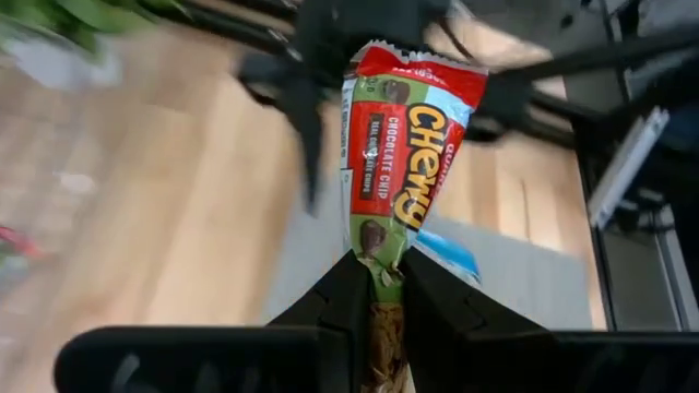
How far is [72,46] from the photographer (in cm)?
27.5

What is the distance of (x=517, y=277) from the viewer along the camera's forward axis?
399 millimetres

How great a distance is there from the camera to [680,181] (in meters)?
0.57

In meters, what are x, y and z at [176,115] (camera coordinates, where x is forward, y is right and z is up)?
(0.341, -0.171, 0.082)

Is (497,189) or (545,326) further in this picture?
(497,189)

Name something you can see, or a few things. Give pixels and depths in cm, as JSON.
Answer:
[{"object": "wrapper", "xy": [381, 268], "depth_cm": 8.8}, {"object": "red-and-green granola bar", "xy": [406, 153], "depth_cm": 9.3}]

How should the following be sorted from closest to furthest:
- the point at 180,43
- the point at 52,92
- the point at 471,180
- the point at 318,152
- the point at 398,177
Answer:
the point at 398,177, the point at 318,152, the point at 52,92, the point at 180,43, the point at 471,180

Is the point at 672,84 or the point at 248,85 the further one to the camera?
the point at 672,84

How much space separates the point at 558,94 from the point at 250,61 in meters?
0.47

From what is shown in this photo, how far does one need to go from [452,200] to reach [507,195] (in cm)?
8.3

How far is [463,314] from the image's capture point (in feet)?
0.21

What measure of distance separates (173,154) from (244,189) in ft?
0.24

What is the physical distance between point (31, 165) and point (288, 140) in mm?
216

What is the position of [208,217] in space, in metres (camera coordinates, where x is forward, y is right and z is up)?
(0.315, -0.129, -0.016)

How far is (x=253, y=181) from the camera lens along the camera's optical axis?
0.34 metres

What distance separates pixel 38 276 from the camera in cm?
26.0

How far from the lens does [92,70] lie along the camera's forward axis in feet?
1.01

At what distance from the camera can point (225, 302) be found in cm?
29.4
